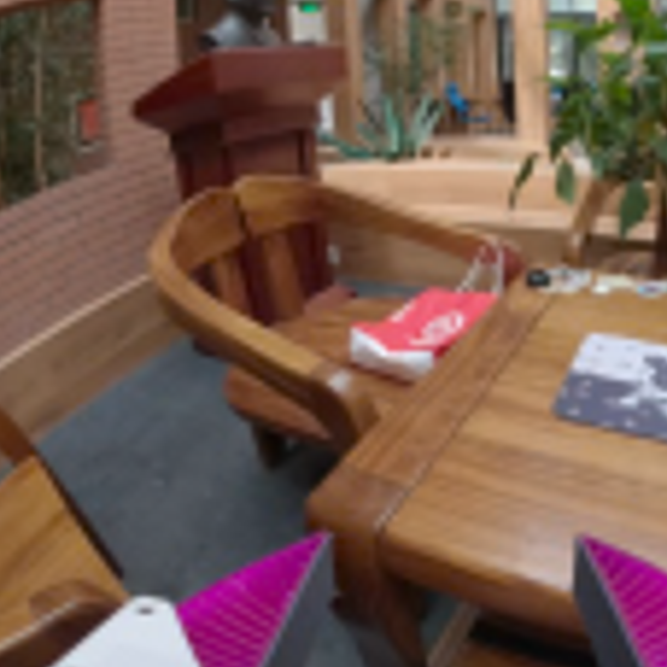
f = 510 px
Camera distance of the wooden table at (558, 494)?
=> Approximately 41 centimeters.
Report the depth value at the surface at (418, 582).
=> Roughly 41 centimeters.
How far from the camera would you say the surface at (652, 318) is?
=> That's 65 centimeters.
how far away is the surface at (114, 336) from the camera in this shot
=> Roughly 202 centimeters from the viewpoint.
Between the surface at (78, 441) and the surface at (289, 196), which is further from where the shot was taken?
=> Looks like the surface at (78, 441).
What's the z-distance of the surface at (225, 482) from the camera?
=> The surface at (225, 482) sits about 138 centimeters away.
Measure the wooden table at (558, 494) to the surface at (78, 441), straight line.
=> Roughly 174 centimeters in a straight line.
